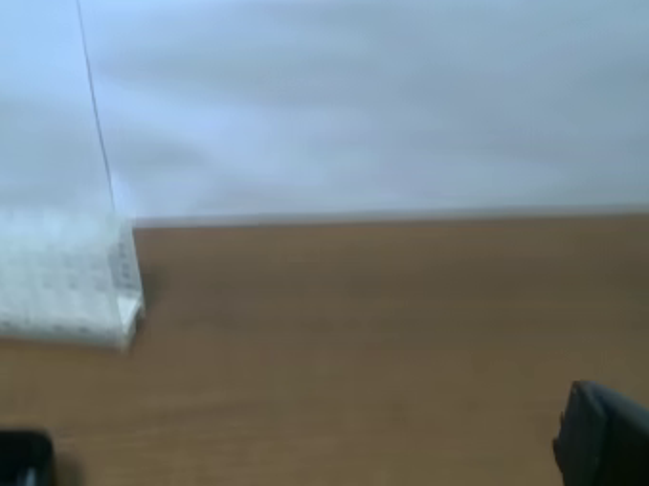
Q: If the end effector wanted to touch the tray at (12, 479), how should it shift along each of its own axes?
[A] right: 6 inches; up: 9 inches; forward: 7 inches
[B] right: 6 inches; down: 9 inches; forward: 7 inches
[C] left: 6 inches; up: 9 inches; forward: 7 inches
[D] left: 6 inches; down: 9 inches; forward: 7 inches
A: [D]
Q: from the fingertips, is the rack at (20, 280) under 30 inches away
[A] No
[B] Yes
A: [B]
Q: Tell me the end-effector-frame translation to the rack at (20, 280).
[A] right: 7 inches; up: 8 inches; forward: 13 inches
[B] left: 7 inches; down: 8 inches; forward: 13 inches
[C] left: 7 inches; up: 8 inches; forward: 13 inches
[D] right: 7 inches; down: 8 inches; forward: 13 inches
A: [B]
